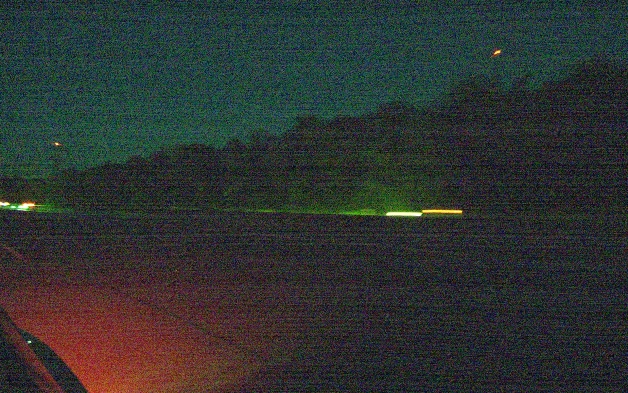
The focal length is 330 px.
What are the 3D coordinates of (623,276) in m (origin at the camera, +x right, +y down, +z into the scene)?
(5.52, 1.38, 5.72)

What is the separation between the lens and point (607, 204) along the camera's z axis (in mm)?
25243

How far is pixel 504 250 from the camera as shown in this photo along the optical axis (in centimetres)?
884

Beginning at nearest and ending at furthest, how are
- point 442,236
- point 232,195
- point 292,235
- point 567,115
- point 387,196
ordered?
point 442,236 < point 292,235 < point 567,115 < point 387,196 < point 232,195

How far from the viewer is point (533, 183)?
92.4 feet

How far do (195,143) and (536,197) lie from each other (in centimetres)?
6445

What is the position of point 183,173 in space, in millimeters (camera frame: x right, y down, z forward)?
(-25229, -4248, 65421)

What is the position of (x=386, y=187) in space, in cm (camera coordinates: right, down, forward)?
(1005, -100, 4249)

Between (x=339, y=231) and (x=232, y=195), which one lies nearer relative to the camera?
(x=339, y=231)

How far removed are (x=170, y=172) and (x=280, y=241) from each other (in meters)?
67.0

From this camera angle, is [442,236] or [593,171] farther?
[593,171]

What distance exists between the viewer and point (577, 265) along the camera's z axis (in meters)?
6.63

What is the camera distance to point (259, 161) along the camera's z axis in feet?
179

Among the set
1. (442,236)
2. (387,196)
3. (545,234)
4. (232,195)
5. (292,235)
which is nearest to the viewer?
(545,234)

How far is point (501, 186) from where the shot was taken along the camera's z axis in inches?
1156

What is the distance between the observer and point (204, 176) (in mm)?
68566

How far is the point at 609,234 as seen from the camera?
7.95 m

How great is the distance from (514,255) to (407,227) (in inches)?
149

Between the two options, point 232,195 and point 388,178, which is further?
point 232,195

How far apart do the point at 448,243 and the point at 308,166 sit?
35.7m

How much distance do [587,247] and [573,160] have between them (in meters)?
22.9

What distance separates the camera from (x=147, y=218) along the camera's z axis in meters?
24.8

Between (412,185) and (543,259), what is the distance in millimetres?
30315
